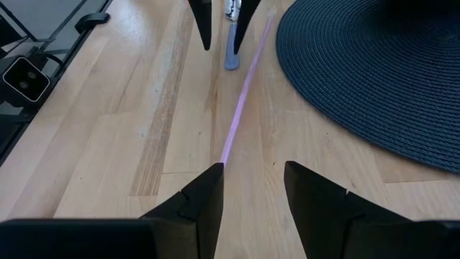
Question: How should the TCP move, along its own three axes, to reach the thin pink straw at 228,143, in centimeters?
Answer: The gripper should go 1.2 centimeters left, 3.6 centimeters down and 11.1 centimeters forward.

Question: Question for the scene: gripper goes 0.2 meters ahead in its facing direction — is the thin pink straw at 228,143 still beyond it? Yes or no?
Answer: No

